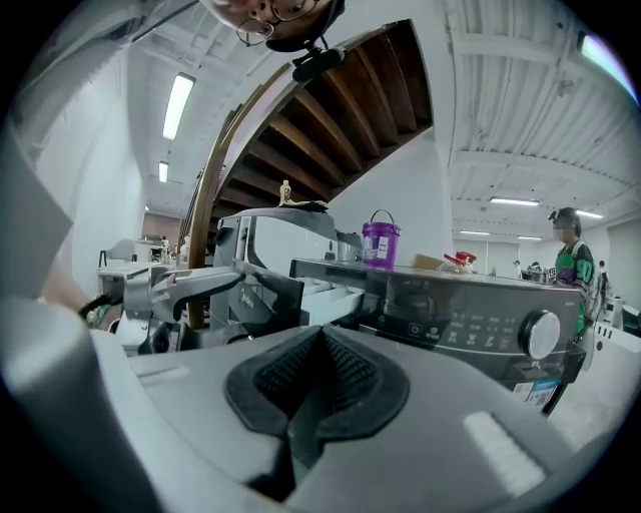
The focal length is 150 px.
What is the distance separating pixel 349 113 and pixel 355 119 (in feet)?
0.28

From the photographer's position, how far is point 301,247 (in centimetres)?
62.8

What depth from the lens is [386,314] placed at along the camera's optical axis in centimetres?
21.3

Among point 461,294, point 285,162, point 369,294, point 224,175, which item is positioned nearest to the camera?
point 461,294

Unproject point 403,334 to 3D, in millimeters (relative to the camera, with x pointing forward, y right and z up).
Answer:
(193, 118, -122)

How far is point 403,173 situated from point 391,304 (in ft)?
5.85

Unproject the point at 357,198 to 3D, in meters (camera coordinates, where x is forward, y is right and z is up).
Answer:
(1.768, 0.413, 0.648)

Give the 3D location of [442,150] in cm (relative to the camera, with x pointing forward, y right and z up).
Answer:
(141.9, 151.6, 129.1)

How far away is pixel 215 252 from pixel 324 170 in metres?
1.33

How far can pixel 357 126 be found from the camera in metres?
1.17

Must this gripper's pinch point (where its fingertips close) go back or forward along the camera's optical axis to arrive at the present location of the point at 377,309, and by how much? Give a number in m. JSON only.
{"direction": "forward", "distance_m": 0.116}

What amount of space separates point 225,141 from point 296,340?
6.117ft

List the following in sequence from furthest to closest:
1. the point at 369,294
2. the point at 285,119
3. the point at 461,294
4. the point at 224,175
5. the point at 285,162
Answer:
1. the point at 285,162
2. the point at 224,175
3. the point at 285,119
4. the point at 369,294
5. the point at 461,294

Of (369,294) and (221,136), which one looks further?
(221,136)

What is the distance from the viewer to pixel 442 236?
131.3 centimetres

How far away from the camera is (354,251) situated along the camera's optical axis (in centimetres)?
132.0

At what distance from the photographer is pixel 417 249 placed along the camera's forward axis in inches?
56.39

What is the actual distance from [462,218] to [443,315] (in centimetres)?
546.7

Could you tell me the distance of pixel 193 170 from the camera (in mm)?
2845

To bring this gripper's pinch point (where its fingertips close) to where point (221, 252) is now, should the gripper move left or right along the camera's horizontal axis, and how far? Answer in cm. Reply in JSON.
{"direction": "left", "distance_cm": 54.8}

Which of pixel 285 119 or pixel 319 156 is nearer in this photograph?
pixel 285 119

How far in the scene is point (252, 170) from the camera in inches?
50.78

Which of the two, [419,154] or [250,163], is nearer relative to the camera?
[250,163]

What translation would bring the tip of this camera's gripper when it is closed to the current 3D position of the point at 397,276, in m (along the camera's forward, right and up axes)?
(0.103, 0.116, 0.018)

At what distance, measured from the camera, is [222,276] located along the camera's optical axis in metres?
0.15

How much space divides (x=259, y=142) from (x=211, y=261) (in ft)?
4.56

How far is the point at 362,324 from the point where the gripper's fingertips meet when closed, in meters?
0.16
